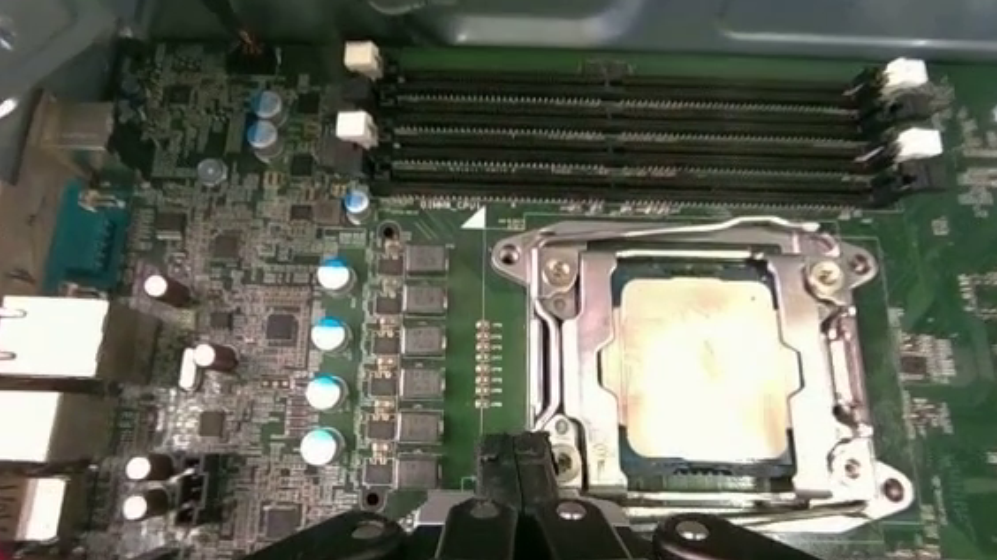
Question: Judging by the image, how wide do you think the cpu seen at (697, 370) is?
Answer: about 4.9 centimeters

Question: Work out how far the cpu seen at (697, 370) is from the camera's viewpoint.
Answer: about 17.0 centimeters

